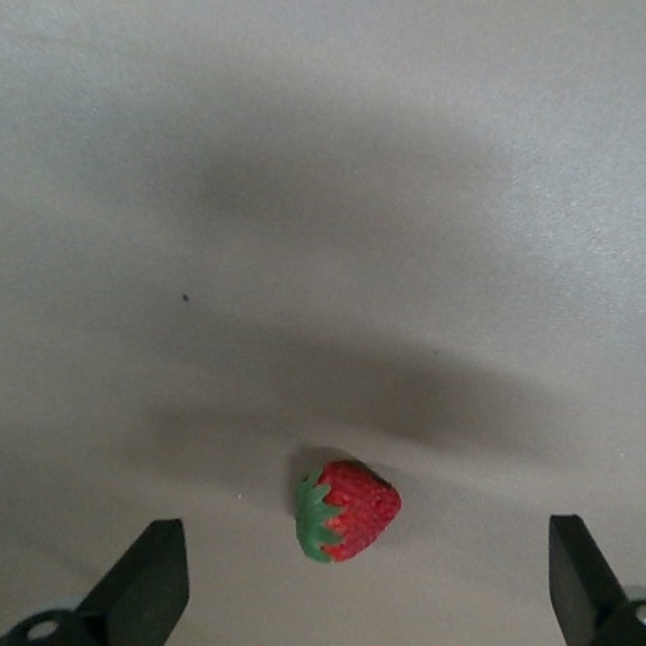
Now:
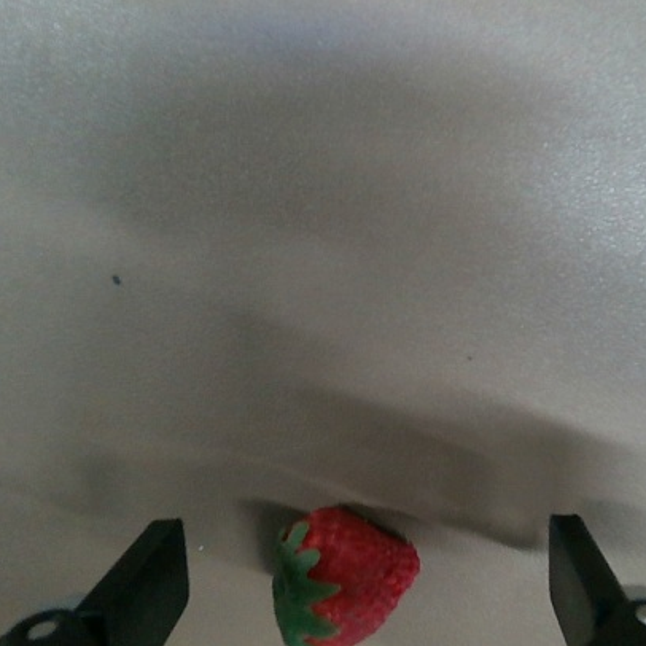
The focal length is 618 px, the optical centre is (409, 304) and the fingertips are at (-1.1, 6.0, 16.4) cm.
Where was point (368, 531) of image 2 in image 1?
[365, 475]
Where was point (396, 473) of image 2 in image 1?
[384, 436]
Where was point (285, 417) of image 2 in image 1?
[304, 396]
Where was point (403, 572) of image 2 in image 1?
[389, 504]
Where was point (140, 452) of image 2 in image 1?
[197, 423]
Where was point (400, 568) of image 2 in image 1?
[388, 501]
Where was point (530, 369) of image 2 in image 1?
[478, 360]
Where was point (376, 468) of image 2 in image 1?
[369, 433]
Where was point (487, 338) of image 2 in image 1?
[447, 337]
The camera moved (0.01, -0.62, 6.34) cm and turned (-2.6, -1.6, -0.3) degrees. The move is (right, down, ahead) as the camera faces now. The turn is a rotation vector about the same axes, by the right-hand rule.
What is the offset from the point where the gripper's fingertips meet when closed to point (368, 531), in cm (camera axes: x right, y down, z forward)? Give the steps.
Same point in image 1: (365, 475)
Lens distortion: small
With the camera's turn undone = (365, 475) rotated by (2.6, 1.6, 0.3) degrees = (382, 445)
Disparity in y = 445 - 531 = -86 px
Pixels from centre = 445 - 304 = 141 px
Depth = (focal length * move down - pixels from centre * move ahead) / disparity = (618 * (-0.62) - 141 * 6.34) / (-86) = (-383.16 - 893.94) / (-86) = -1277.1 / (-86) = 14.8 cm
Right of the camera = (x - centre x) * depth / focal length = (368 - 409) * 14.8 / 618 = -1.0 cm
Down from the camera = (y - centre y) * depth / focal length = (531 - 304) * 14.8 / 618 = 5.4 cm
From the fingertips = (right, down, depth) - fingertips = (-1.0, 5.4, 14.8) - (-1.1, 6.0, 16.4) = (0.1, -0.6, -1.6) cm
Between the fingers? yes
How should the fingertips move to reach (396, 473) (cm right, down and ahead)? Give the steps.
Same point in image 1: (384, 436)
Lens distortion: small
With the camera's turn undone = (384, 436) rotated by (2.6, 1.6, 0.3) degrees = (401, 407)
Disparity in y = 407 - 473 = -66 px
Pixels from centre = 407 - 304 = 103 px
Depth = (focal length * move down - pixels from centre * move ahead) / disparity = (618 * (-0.62) - 103 * 6.34) / (-66) = (-383.16 - 653.02) / (-66) = -1036.18 / (-66) = 15.7 cm
Right of the camera = (x - centre x) * depth / focal length = (396 - 409) * 15.7 / 618 = -0.3 cm
Down from the camera = (y - centre y) * depth / focal length = (473 - 304) * 15.7 / 618 = 4.3 cm
From the fingertips = (right, down, depth) - fingertips = (-0.3, 4.3, 15.7) - (-1.1, 6.0, 16.4) = (0.8, -1.7, -0.7) cm
Between the fingers? maybe
